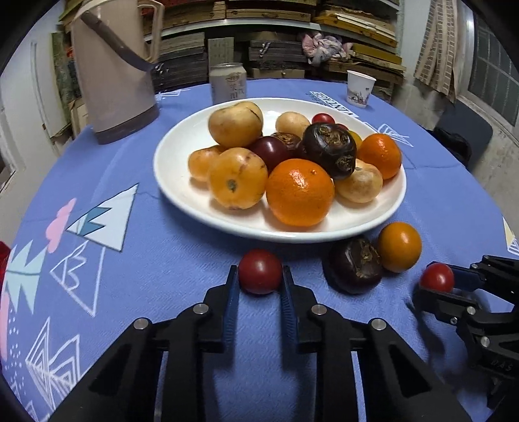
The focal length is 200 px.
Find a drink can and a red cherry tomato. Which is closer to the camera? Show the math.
Drink can: at (227, 83), depth ≈ 27.1 cm
Red cherry tomato: at (259, 269), depth ≈ 11.1 cm
Compare the depths: 11.1 < 27.1
Answer: red cherry tomato
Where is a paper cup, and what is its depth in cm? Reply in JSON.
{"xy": [360, 88], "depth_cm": 34.5}
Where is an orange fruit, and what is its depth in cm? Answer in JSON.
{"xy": [399, 247], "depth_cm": 11.1}
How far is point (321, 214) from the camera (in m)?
0.128
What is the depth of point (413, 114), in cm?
108.8
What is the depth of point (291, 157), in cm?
15.9
